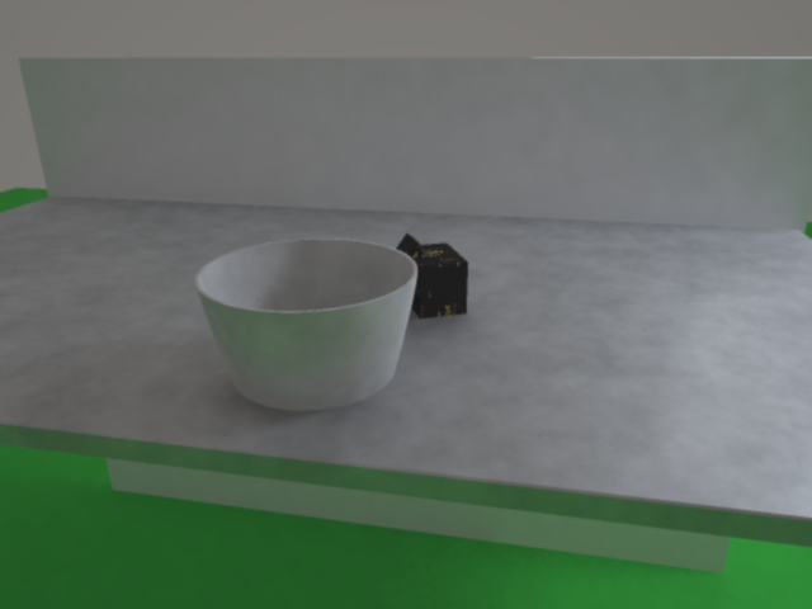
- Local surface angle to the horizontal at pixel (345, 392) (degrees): 76°
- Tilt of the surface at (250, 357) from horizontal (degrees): 77°
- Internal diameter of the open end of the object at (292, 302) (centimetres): 23.6 centimeters
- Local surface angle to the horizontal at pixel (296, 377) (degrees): 77°
